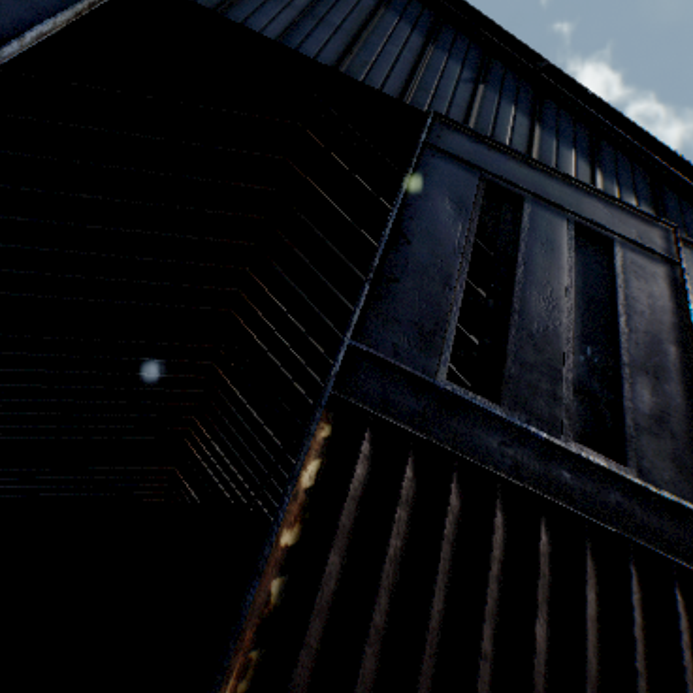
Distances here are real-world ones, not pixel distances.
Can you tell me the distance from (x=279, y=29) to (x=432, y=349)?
7.01 meters

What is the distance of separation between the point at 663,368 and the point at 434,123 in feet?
16.6

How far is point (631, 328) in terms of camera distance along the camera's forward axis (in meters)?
8.60

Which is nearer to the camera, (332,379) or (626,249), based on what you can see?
(332,379)

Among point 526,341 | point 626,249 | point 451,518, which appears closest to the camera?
point 451,518

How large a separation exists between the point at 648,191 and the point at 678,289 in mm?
2834

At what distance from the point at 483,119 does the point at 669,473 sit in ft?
22.1

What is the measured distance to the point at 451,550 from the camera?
5875 mm

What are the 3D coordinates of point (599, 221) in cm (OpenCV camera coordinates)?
(409, -209, 992)

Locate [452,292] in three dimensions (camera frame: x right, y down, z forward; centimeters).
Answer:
(134, -73, 774)

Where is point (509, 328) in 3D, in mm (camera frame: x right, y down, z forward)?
(2014, -279, 7734)

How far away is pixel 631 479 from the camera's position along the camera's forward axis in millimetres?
7020

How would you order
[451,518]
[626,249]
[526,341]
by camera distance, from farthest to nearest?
1. [626,249]
2. [526,341]
3. [451,518]

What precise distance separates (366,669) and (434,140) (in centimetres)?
752

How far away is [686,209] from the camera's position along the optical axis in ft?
37.8

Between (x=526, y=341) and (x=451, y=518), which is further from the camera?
(x=526, y=341)

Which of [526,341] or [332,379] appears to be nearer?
[332,379]

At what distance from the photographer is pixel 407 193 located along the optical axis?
858cm

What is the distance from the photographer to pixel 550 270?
8.72 m

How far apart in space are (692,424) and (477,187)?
4.24 metres

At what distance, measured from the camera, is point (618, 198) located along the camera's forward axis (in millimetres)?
10417

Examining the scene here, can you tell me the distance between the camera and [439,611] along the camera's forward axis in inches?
218

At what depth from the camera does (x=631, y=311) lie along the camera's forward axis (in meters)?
8.82
